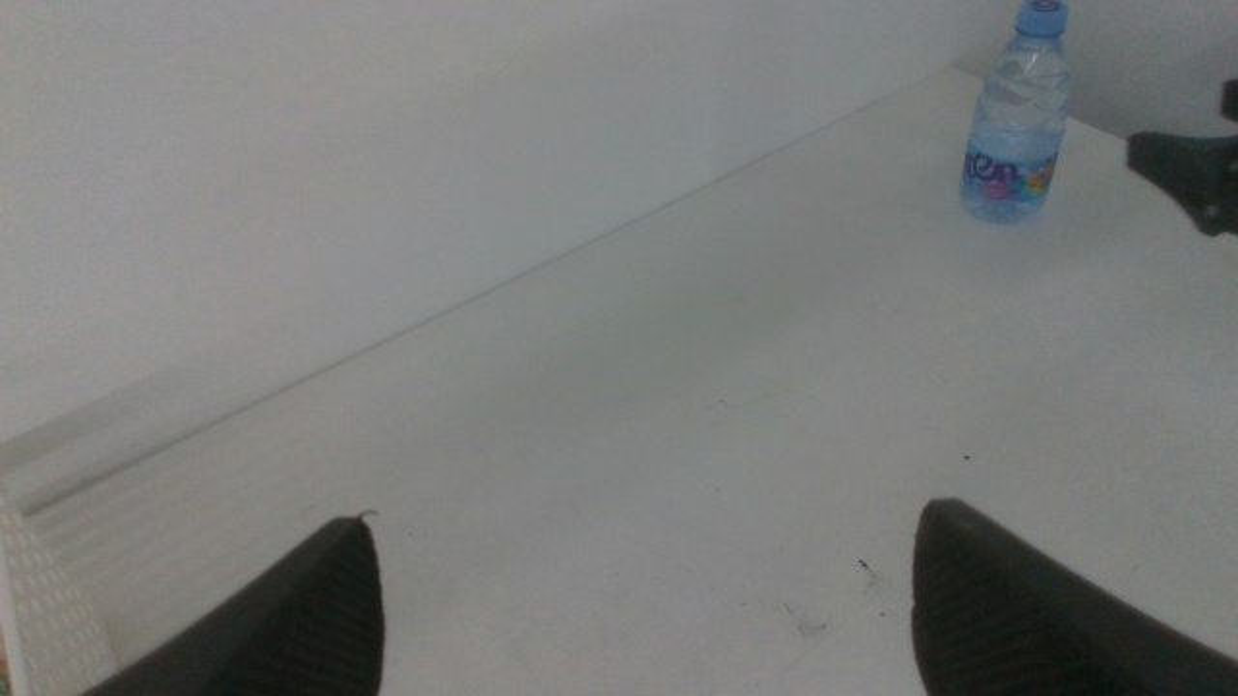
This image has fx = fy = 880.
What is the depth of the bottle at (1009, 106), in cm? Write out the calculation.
Actual size ≈ 6.5 cm
Edges: (977, 98), (1067, 121)
Size in pixels = sqrt((1067 - 977)^2 + (121 - 98)^2) = 93 px
Distance from the camera = focal length * actual size / size in pixels = 880 * 6.5 / 93 = 61.5 cm
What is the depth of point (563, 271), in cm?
69.6
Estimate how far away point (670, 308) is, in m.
0.648
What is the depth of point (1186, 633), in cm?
43.4
